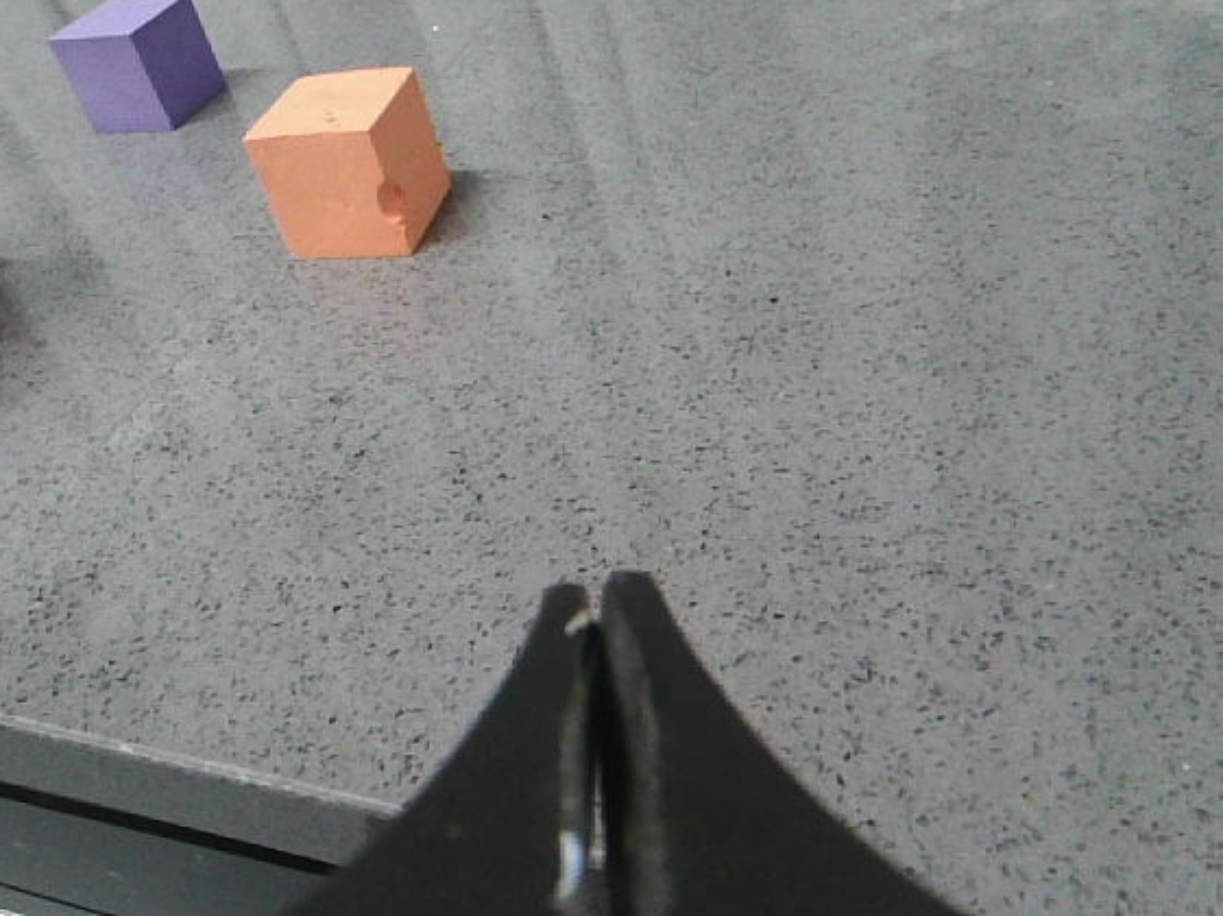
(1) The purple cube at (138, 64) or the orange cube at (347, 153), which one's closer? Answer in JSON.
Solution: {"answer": "orange cube"}
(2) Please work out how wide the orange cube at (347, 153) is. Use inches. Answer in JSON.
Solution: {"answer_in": 3.1}
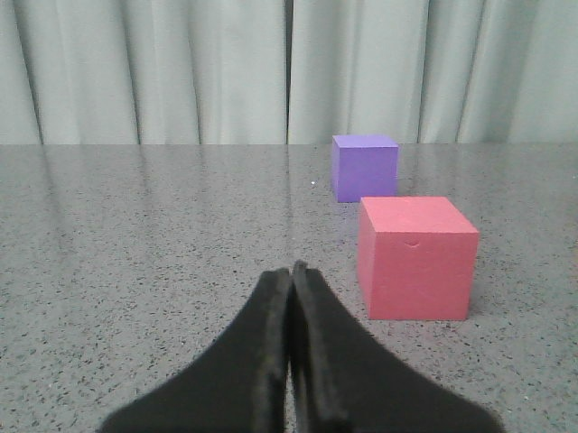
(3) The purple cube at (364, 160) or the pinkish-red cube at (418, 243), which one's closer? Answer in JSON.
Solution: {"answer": "pinkish-red cube"}
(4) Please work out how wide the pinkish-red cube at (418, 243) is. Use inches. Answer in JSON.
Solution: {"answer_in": 3.0}
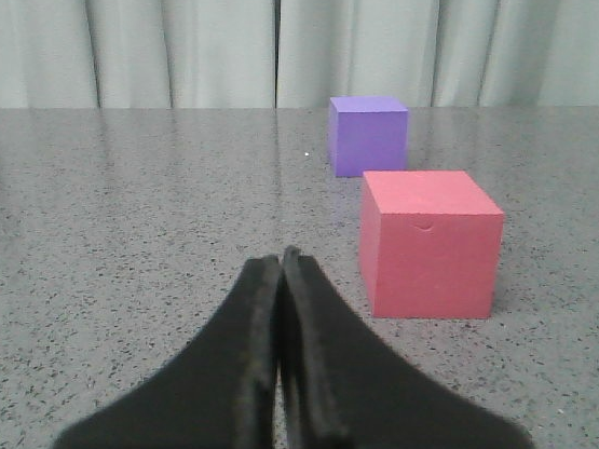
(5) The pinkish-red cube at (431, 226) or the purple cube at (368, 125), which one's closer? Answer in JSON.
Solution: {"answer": "pinkish-red cube"}
